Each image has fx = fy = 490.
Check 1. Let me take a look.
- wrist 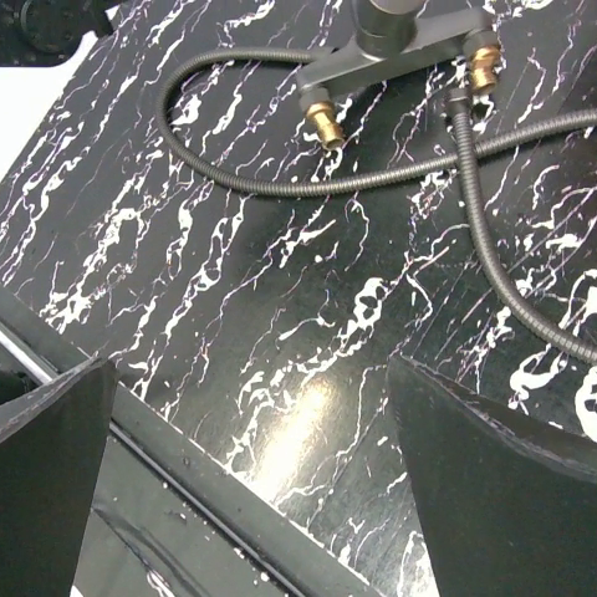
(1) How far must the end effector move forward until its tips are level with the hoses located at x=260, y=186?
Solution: 30.7 centimeters
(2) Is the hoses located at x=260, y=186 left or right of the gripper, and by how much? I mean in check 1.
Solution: right by 1.1 centimeters
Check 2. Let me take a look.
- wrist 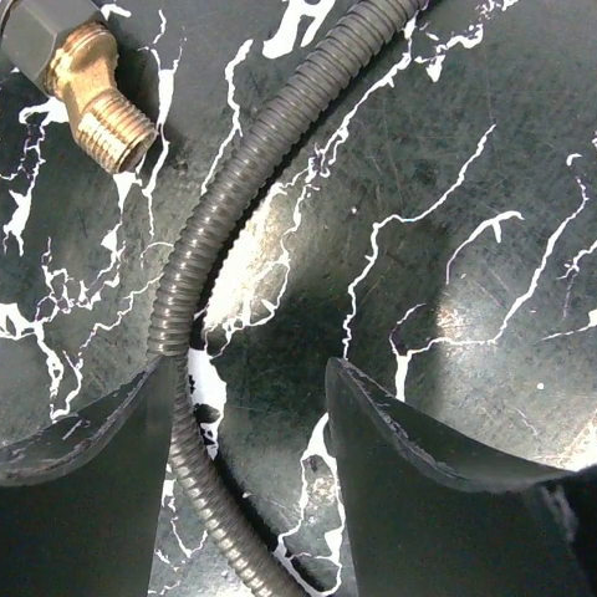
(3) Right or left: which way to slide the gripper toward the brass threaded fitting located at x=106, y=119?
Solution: left
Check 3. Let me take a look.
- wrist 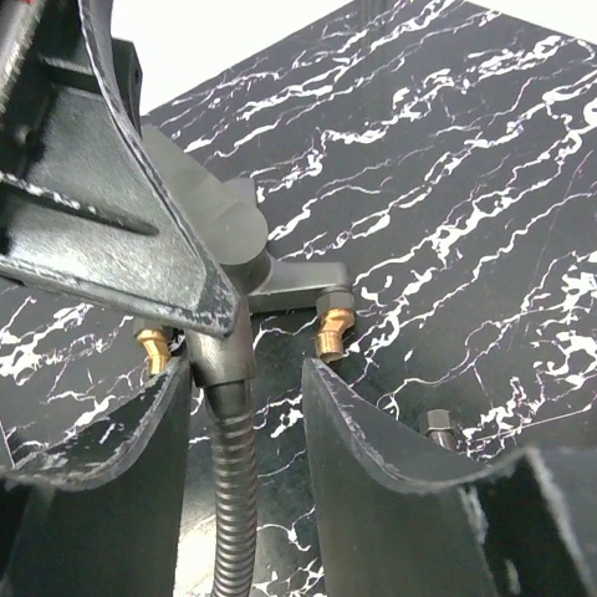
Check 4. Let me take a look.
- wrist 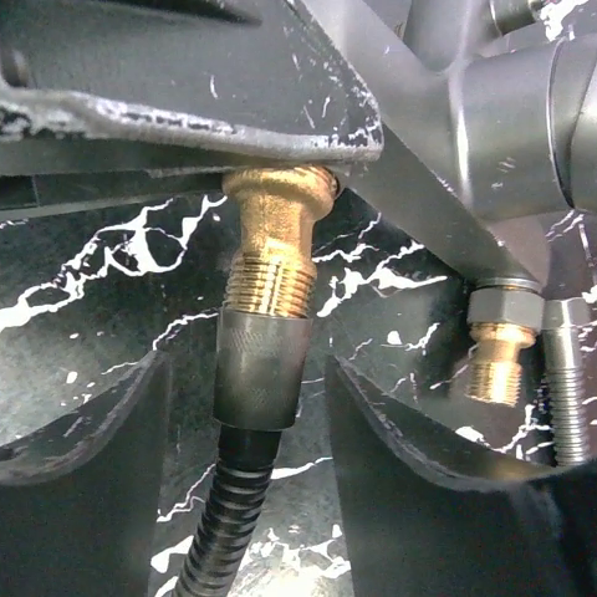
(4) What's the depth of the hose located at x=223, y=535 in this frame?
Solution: 11.5 centimeters
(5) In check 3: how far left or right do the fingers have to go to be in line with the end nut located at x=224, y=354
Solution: left by 0.6 centimeters
